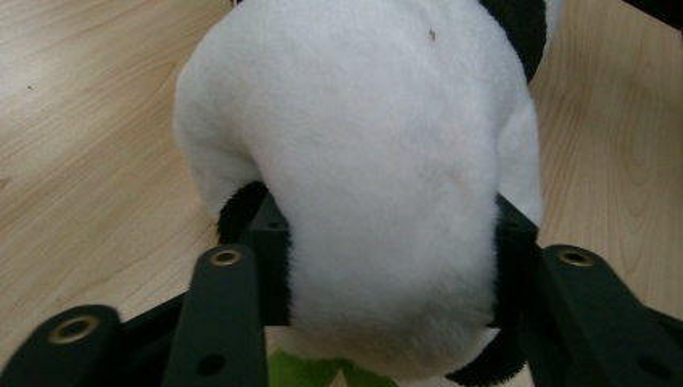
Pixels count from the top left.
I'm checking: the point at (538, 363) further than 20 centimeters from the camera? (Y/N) N
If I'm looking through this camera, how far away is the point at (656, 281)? 20.3 centimeters
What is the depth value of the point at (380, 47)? 7.4 centimeters
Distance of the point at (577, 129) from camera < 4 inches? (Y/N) N
